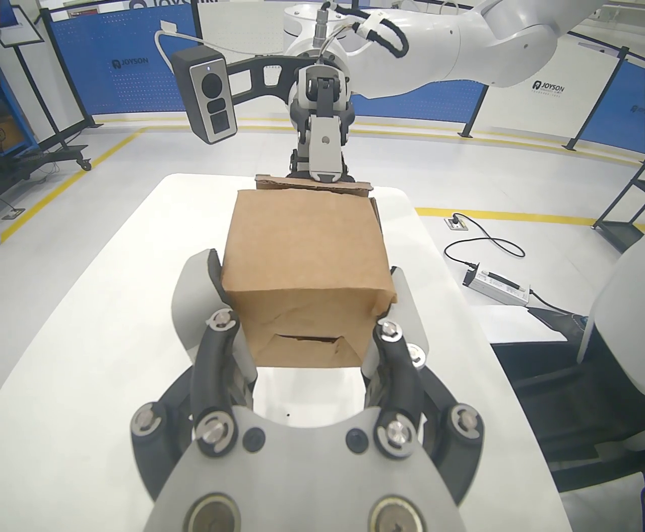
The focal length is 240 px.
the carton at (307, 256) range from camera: 0.109 meters
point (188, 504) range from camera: 0.046 meters
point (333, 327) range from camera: 0.112 meters
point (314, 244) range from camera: 0.115 meters
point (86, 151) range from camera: 2.146 meters
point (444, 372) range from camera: 0.290 meters
